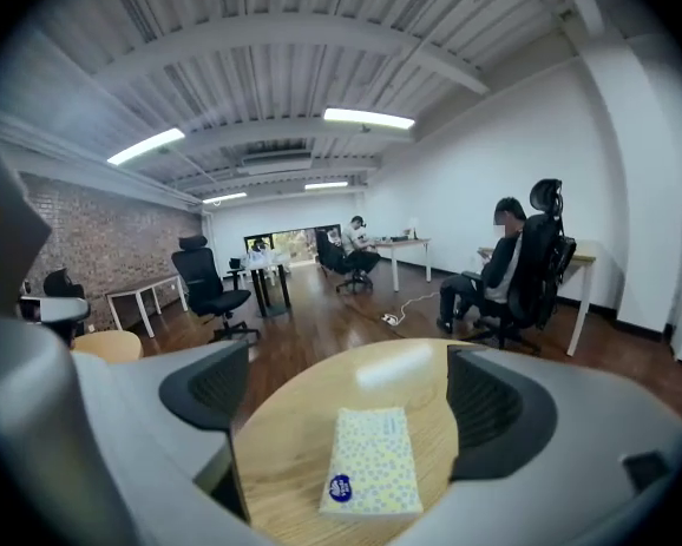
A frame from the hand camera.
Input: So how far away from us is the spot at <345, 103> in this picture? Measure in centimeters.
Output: Around 196.2 cm
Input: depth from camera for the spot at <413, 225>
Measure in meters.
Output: Around 2.858 m
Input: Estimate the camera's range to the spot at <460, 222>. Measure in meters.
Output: Around 2.471 m
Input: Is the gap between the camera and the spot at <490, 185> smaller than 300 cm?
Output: Yes
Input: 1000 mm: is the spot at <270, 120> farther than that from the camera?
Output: Yes
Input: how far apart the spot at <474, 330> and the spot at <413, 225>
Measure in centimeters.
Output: Around 198.2 cm
